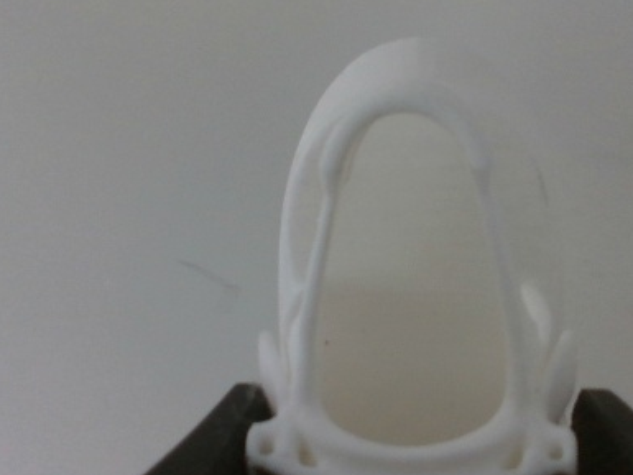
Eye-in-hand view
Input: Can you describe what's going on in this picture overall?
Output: A smooth, looped white object with a large opening stands out against a plain, pale grey surface. Dark shapes, probably parts of the gripper, show at the bottom on both sides of it. The view is a little soft and there is very little else around.
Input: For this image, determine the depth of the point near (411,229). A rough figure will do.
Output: 19 cm
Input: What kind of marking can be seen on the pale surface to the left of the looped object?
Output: A faint, thin dark scuff or scratch.
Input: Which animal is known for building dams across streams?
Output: The beaver.
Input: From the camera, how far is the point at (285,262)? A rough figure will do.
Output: 20 cm
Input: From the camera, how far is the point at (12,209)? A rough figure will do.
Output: 21 cm
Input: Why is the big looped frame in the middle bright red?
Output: It isn't red; it's white.
